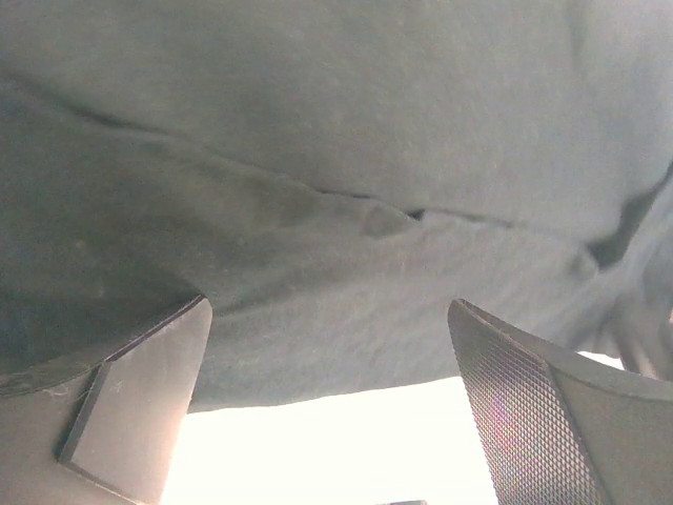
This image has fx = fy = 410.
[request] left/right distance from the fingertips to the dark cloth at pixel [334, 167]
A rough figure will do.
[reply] 3 millimetres right
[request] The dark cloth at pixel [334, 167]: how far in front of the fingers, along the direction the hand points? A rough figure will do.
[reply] 31 millimetres
